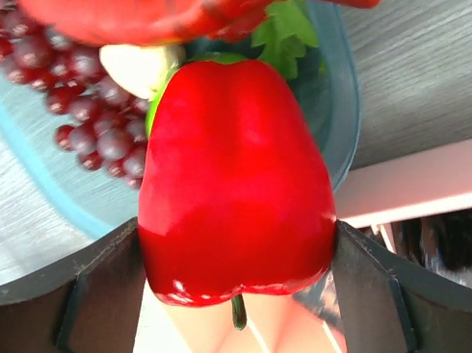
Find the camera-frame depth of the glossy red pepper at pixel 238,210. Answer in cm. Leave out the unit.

11.7

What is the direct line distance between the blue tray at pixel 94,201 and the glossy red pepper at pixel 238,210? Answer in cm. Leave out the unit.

20.5

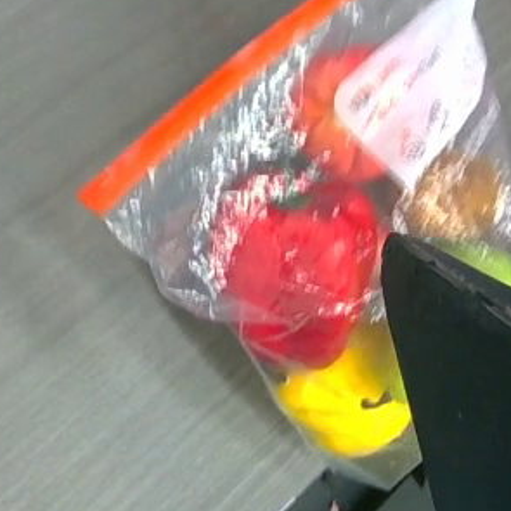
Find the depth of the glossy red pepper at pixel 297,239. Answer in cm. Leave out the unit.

30.0

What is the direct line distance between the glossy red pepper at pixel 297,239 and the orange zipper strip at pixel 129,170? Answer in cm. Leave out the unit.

8.0

